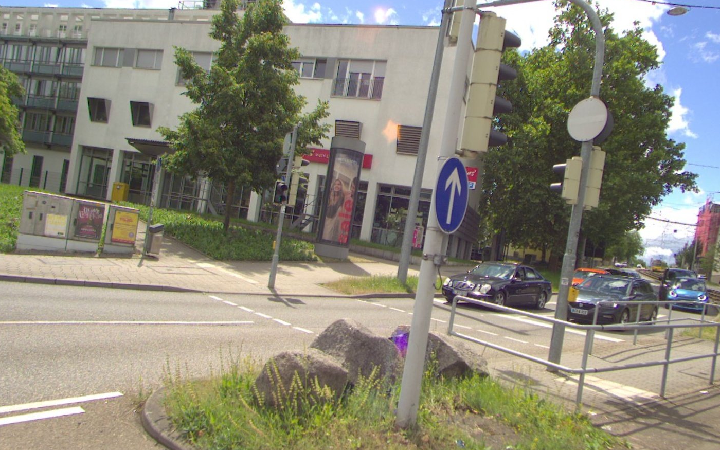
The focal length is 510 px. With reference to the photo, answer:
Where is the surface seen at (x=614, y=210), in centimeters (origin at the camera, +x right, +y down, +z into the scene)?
(1475, -82, 2897)

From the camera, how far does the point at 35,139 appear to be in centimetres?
4844

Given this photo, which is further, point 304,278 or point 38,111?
point 38,111

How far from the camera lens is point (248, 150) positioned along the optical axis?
20457 mm

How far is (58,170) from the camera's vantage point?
47058 millimetres

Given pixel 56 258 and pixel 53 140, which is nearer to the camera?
pixel 56 258

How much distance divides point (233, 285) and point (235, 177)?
7.53m

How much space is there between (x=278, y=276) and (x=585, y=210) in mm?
10035

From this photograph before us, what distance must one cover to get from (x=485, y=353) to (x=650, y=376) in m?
2.44

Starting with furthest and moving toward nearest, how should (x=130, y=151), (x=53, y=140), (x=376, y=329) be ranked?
(x=53, y=140), (x=130, y=151), (x=376, y=329)

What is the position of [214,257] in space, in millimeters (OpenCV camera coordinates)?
(-4718, 1044, 16624)

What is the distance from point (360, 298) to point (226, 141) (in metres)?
9.17

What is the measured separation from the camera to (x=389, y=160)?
1126 inches

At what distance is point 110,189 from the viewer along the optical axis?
3542 centimetres

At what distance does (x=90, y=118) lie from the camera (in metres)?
36.5

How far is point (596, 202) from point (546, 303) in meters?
10.4

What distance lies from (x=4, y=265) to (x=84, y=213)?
3.46m

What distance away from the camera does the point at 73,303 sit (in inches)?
337

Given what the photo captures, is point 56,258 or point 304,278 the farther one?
point 304,278

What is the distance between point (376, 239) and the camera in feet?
101

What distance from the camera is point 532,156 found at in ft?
103

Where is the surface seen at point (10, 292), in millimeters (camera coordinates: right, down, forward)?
(-6015, 1124, 8893)

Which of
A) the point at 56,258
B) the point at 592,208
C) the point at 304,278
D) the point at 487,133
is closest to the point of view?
the point at 487,133
